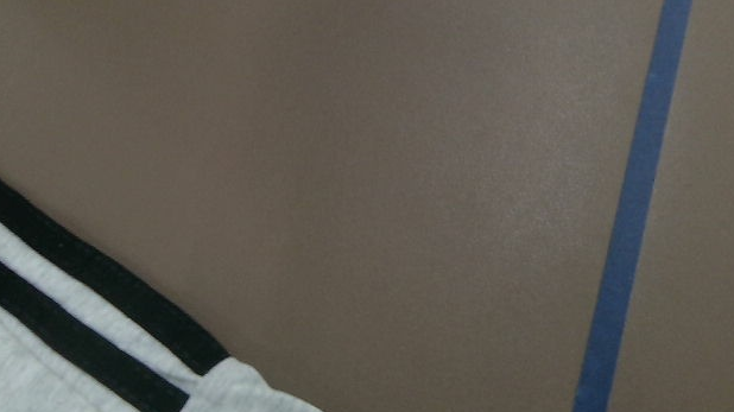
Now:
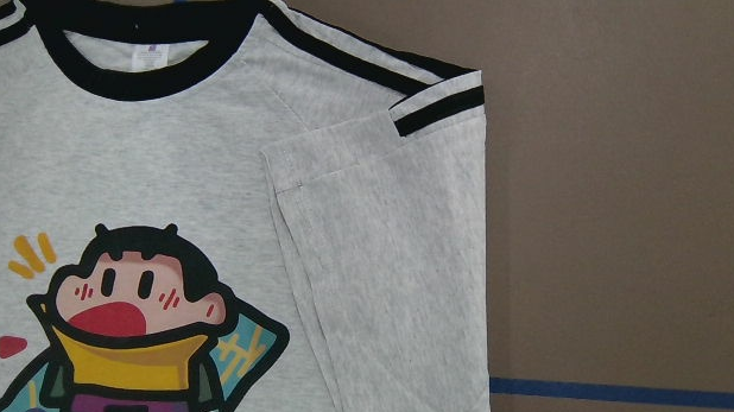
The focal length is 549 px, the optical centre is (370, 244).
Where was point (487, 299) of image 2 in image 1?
out of view
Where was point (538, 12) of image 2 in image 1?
[211, 137]
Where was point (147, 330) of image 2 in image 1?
out of view
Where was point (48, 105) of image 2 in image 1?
out of view
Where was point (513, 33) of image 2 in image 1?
[153, 163]
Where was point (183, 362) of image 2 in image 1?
out of view
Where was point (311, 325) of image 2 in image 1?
out of view
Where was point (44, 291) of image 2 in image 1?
out of view
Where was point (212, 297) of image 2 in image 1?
out of view
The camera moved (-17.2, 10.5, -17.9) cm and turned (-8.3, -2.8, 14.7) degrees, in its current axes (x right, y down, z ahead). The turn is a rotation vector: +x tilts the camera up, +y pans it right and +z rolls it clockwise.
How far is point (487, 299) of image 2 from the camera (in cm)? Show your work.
Same point in image 1: out of view, so can't triangulate
Estimated depth ≈ 35.8 cm
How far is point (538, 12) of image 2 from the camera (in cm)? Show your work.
Same point in image 1: (211, 137)
Lens distortion: small
With the camera's turn undone = (211, 137) rotated by (8.3, 2.8, -14.7) degrees = (202, 97)
Parallax in x = 202 − 538 = -336 px
Pixels from centre = 202 − 370 = -168 px
Depth = (focal length × move right − pixels from centre × move ahead) / parallax = (549 × (-17.2) − (-168) × (-17.9)) / (-336) = (-9442.8 − 3007.2) / (-336) = -12450 / (-336) = 37.1 cm
